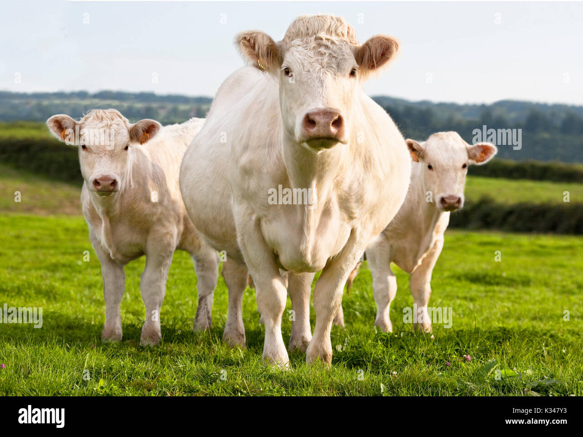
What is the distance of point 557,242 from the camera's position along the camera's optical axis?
75.6ft

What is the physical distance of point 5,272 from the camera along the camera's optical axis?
11.4m

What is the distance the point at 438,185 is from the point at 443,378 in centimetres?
297

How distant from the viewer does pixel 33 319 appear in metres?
7.41

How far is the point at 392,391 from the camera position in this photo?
15.3 feet

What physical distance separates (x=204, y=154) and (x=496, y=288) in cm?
803

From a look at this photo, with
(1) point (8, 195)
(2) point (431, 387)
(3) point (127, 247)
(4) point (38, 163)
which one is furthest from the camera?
(4) point (38, 163)

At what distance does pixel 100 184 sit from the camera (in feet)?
19.9

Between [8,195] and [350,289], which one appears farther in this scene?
[8,195]

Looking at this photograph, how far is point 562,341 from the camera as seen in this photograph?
717 centimetres

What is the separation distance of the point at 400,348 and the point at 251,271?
1.77 m

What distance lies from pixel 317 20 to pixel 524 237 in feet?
79.9

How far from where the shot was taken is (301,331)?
6379 millimetres

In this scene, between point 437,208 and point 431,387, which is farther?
point 437,208

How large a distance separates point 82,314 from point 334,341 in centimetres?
344

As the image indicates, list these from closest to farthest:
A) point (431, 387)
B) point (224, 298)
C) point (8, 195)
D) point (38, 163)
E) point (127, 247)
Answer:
point (431, 387)
point (127, 247)
point (224, 298)
point (8, 195)
point (38, 163)

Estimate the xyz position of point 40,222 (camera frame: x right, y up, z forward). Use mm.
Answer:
(-8584, -133, 21594)

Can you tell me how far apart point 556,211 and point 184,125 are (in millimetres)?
28889

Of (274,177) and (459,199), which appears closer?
(274,177)

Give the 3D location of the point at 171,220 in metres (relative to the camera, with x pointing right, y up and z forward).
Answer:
(-1.32, -0.02, 6.96)

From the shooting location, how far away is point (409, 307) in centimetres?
805

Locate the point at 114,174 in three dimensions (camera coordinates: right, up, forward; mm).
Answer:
(-1727, 425, 6155)

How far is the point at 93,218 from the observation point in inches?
274
